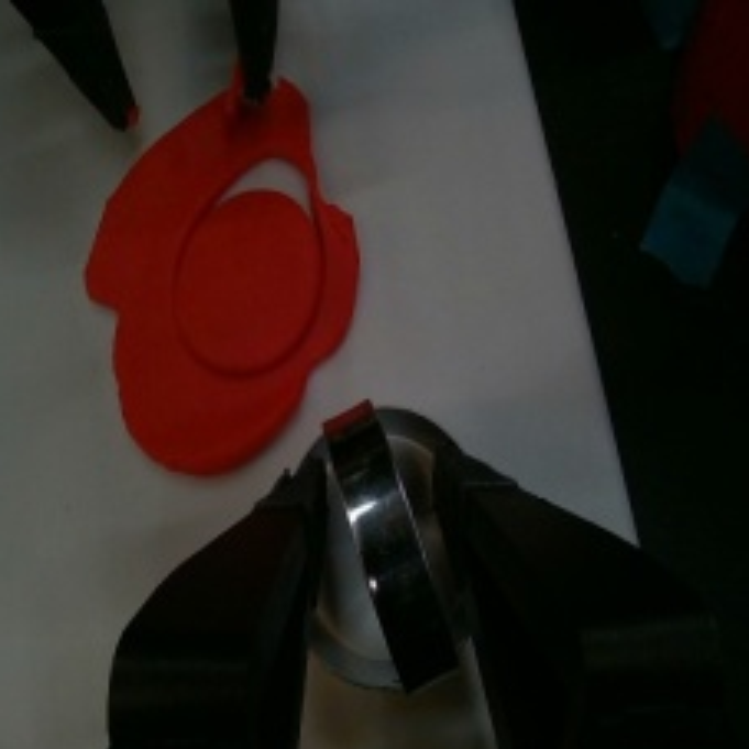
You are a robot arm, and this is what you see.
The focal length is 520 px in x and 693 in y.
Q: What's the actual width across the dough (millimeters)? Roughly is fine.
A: 82
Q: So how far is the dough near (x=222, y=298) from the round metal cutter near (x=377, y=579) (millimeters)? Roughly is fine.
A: 91
